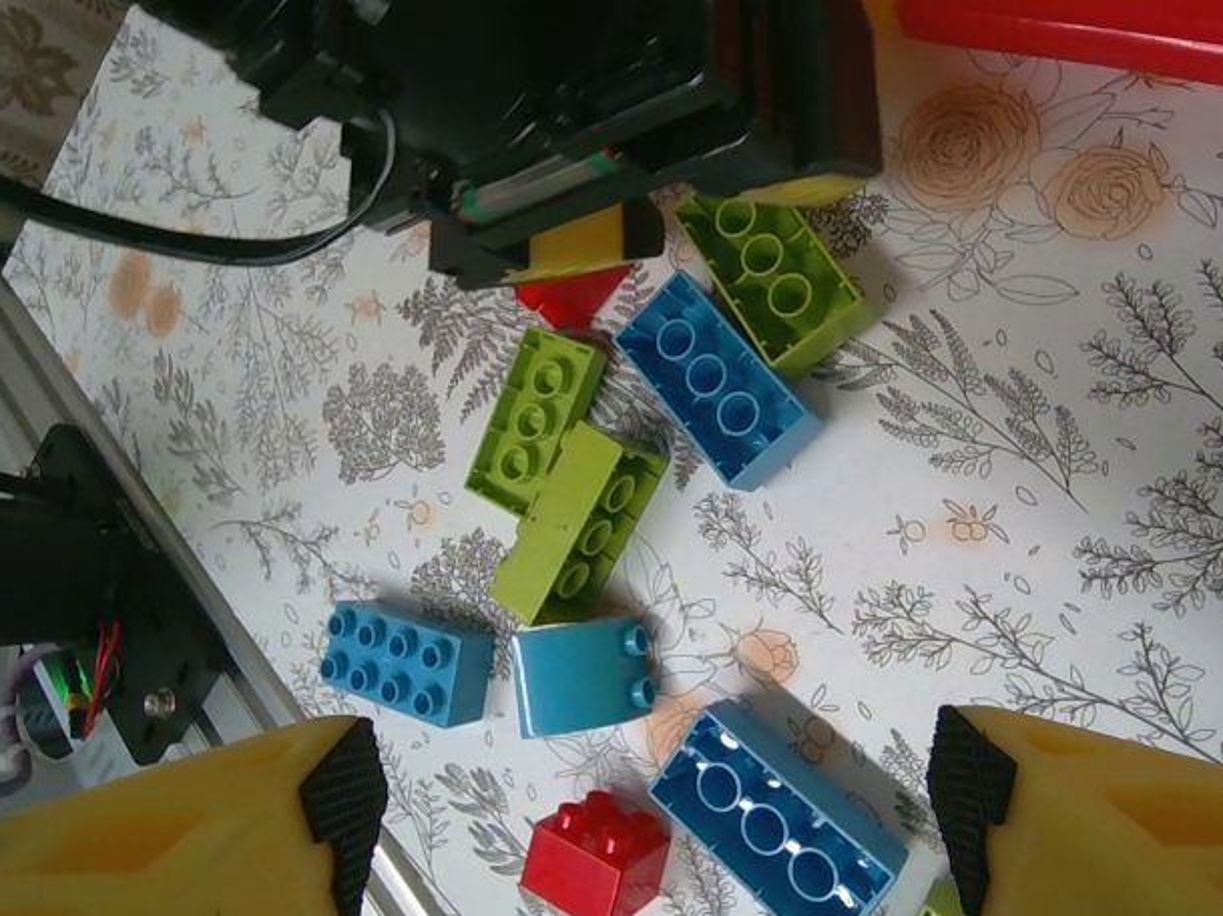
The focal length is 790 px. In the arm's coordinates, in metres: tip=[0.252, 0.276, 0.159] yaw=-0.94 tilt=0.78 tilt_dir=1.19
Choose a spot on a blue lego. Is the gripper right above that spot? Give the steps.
Blue lego: pixel (782, 832)
Where the gripper would land: (892, 666)
Offset right in the image ≈ -0.028 m
Offset up in the image ≈ -0.042 m
Image right, in the arm's axes = (cos(yaw), sin(yaw)) = (cos(-0.94), sin(-0.94)) = (0.590, -0.808)
Image up, in the arm's axes = (-sin(yaw), cos(yaw)) = (0.808, 0.590)
Move = offset right × image right + offset up × image up = -0.028 × (0.590, -0.808) + (-0.042) × (0.808, 0.590) = (-0.050, -0.002) m
Goal = tip + move = (0.252, 0.276) + (-0.050, -0.002) = (0.202, 0.274) m
Distance to move = √((-0.050)² + (-0.002)²) = 0.050 m
Lined up (within 0.02 m)? 0.050 ≥ 0.02, so no
